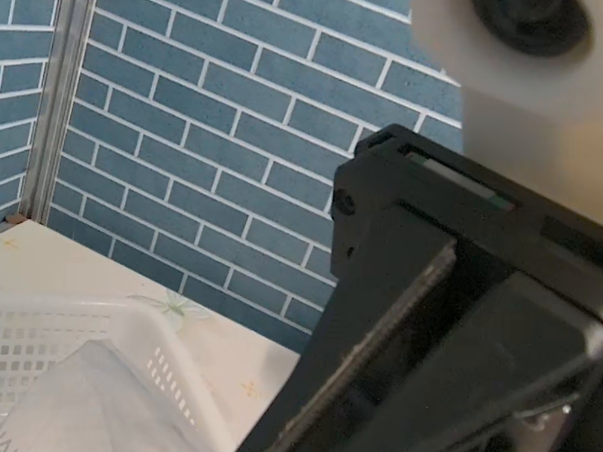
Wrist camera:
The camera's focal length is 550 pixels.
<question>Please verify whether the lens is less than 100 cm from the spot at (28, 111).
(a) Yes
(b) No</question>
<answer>a</answer>
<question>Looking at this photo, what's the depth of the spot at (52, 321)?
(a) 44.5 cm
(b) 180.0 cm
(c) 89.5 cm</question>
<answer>a</answer>
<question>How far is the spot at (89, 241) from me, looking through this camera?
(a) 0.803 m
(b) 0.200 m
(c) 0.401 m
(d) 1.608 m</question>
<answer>a</answer>
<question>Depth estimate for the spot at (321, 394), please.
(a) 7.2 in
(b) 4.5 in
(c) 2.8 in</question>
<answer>b</answer>
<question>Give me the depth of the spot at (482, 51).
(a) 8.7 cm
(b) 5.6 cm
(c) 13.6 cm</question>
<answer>a</answer>
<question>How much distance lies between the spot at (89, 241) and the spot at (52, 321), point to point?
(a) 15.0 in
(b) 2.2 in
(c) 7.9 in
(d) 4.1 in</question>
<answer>a</answer>
